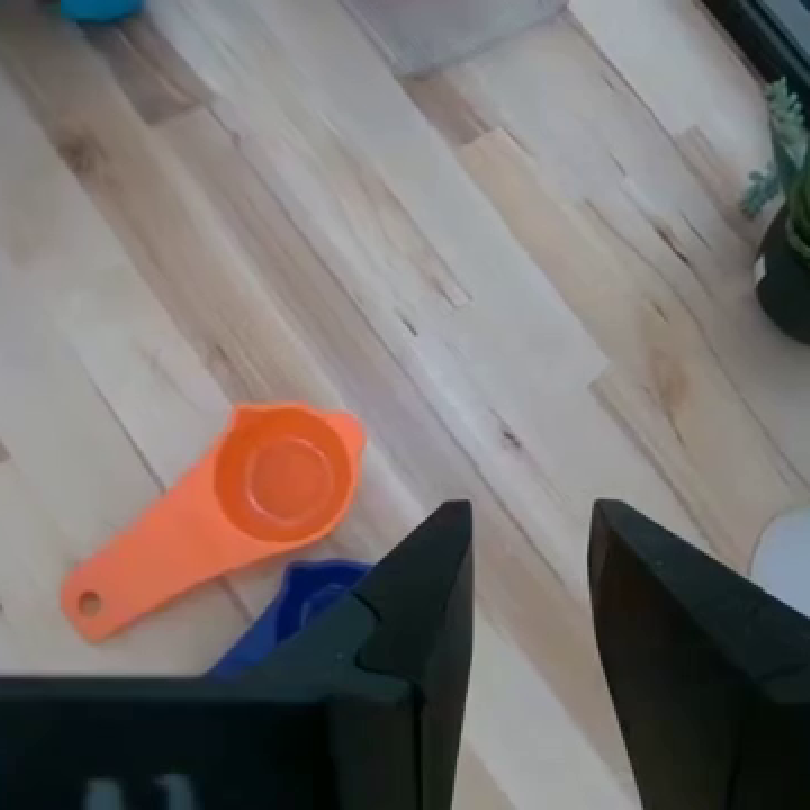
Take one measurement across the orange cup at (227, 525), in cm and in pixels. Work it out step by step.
True size ≈ 11.8 cm
Edge pixels: (131, 622), (341, 412)
Size in pixels = sqrt((341 - 131)^2 + (622 - 412)^2) = 297 px
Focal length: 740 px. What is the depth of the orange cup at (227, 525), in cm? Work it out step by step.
Depth = focal length * true size / size in pixels = 740 * 11.8 / 297 = 29.4 cm
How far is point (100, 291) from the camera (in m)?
0.334
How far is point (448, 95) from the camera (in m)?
0.413
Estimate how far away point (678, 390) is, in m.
0.396
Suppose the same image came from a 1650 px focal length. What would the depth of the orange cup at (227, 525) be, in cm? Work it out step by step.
Depth = focal length * true size / size in pixels = 1650 * 11.8 / 297 = 65.6 cm
